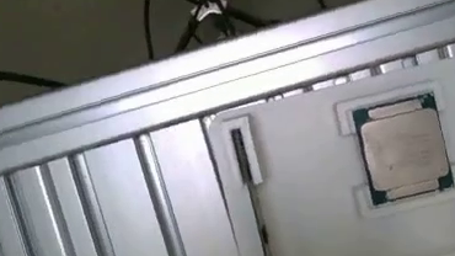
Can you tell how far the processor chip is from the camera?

26 cm

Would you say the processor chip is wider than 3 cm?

yes

